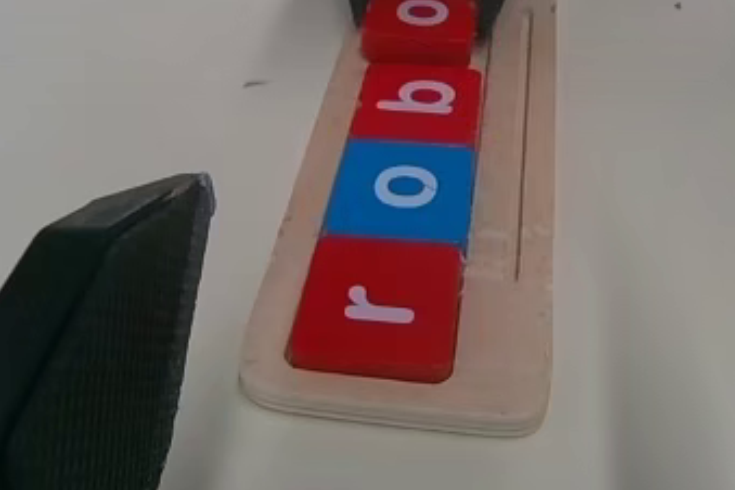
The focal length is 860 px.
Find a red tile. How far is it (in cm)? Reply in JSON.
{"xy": [380, 300], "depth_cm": 17.2}
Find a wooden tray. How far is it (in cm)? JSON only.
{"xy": [497, 393], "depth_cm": 16.6}
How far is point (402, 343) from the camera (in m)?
0.16
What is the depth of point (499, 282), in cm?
18.6
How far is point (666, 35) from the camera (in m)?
0.26
